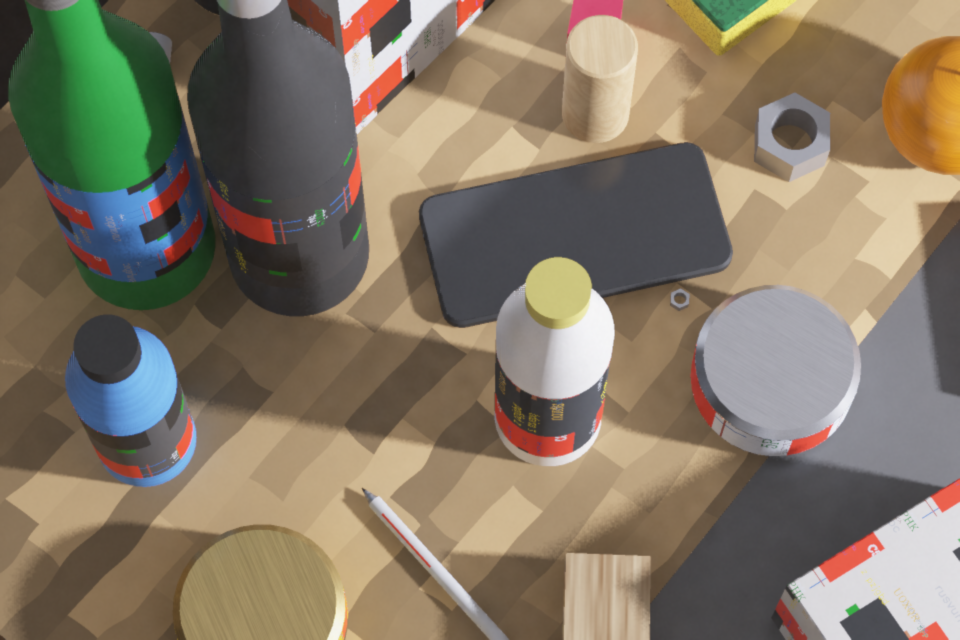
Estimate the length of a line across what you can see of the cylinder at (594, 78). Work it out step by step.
Actual size ≈ 3.6 cm
Edge pixels: (564, 74), (632, 83)
Size in pixels = sqrt((632 - 564)^2 + (83 - 74)^2) = 69 px
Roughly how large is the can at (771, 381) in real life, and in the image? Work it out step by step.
Actual size ≈ 8.8 cm
Edge pixels: (752, 452), (798, 289)
Size in pixels = sqrt((798 - 752)^2 + (452 - 289)^2) = 169 px
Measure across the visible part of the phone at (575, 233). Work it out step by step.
Actual size ≈ 15.9 cm
Edge pixels: (430, 265), (718, 202)
Size in pixels = sqrt((718 - 430)^2 + (265 - 202)^2) = 295 px
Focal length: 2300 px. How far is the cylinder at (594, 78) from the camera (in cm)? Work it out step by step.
Distance from the camera = focal length * actual size / size in pixels = 2300 * 3.6 / 69 = 120.0 cm
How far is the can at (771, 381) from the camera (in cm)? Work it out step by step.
Distance from the camera = focal length * actual size / size in pixels = 2300 * 8.8 / 169 = 119.8 cm
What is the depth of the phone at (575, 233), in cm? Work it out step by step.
Distance from the camera = focal length * actual size / size in pixels = 2300 * 15.9 / 295 = 124.0 cm
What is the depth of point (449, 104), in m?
1.268
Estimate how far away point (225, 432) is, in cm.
119.8
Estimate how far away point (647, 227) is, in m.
1.232
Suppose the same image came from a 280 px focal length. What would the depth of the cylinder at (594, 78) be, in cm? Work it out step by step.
Distance from the camera = focal length * actual size / size in pixels = 280 * 3.6 / 69 = 14.6 cm
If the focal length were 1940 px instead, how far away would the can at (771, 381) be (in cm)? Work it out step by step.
Distance from the camera = focal length * actual size / size in pixels = 1940 * 8.8 / 169 = 101.0 cm
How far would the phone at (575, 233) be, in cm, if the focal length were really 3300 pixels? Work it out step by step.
Distance from the camera = focal length * actual size / size in pixels = 3300 * 15.9 / 295 = 177.9 cm
